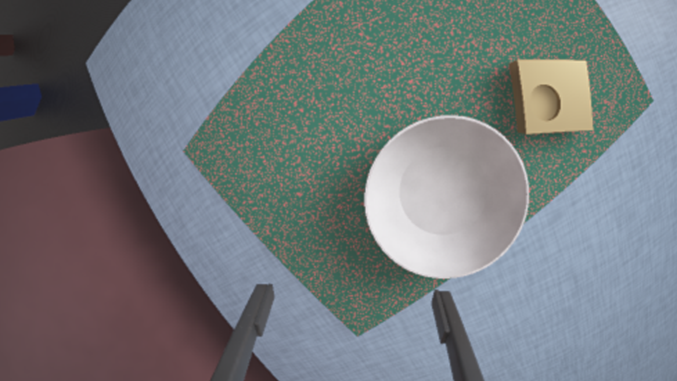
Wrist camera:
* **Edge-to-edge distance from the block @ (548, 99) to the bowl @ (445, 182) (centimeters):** 2
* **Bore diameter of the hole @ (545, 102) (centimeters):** 3
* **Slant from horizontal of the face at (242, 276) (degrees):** 0
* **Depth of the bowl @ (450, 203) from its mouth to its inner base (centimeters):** 3
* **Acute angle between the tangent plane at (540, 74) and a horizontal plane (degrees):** 0
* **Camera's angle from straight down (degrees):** 18
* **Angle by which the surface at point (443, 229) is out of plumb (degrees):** 87
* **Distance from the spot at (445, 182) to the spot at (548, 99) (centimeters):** 12
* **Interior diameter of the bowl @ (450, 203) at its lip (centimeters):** 13
